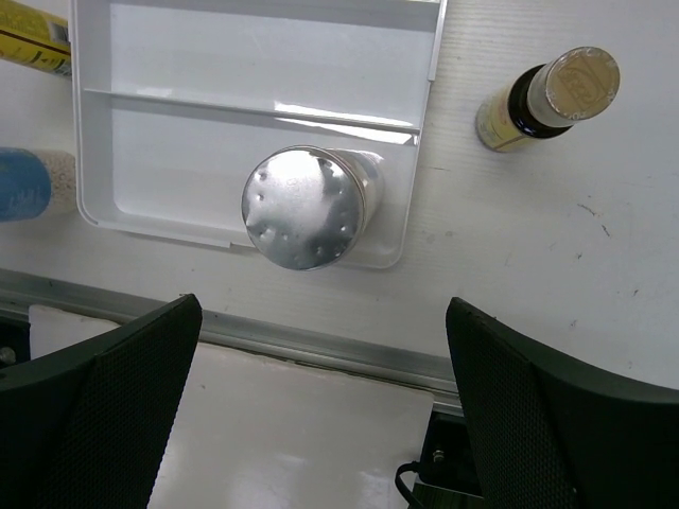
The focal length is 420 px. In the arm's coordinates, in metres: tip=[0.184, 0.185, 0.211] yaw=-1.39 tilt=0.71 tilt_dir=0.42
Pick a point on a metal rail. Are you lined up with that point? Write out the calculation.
Metal rail: pixel (350, 355)
Going straight down, the gripper lands at: (380, 233)
Error right in the picture ≈ -0.025 m
Error up in the picture ≈ -0.114 m
Picture right, in the arm's axes = (cos(yaw), sin(yaw)) = (cos(-1.39), sin(-1.39)) = (0.180, -0.984)
Picture up, in the arm's axes = (-sin(yaw), cos(yaw)) = (0.984, 0.180)
Move = error right · picture right + error up · picture up = -0.025 · (0.180, -0.984) + (-0.114) · (0.984, 0.180) = (-0.117, 0.004) m
New position = tip + move = (0.184, 0.185) + (-0.117, 0.004) = (0.067, 0.189) m
Distance to move = √((-0.117)² + 0.004²) = 0.117 m
Lined up (within 0.02 m)? 0.117 ≥ 0.02, so no
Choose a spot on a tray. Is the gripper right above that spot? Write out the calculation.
Tray: pixel (265, 64)
Going straight down, the gripper lands at: (380, 233)
Error right in the picture ≈ -0.093 m
Error up in the picture ≈ 0.131 m
Picture right, in the arm's axes = (cos(yaw), sin(yaw)) = (cos(-1.39), sin(-1.39)) = (0.180, -0.984)
Picture up, in the arm's axes = (-sin(yaw), cos(yaw)) = (0.984, 0.180)
Move = error right · picture right + error up · picture up = -0.093 · (0.180, -0.984) + 0.131 · (0.984, 0.180) = (0.112, 0.115) m
New position = tip + move = (0.184, 0.185) + (0.112, 0.115) = (0.296, 0.300) m
Distance to move = √(0.112² + 0.115²) = 0.161 m
Lined up (within 0.02 m)? 0.161 ≥ 0.02, so no
